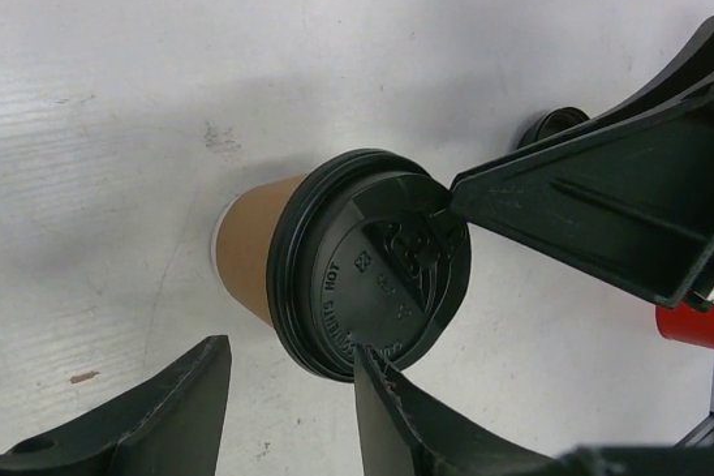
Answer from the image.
Compared with the jaws, the black lid located at (369, 260) is off to the right.
I need to move sideways to line up with the kraft cup located at (245, 228), and the move is 22 mm to the left.
From where the picture was taken, the kraft cup located at (245, 228) is about 213 mm away.
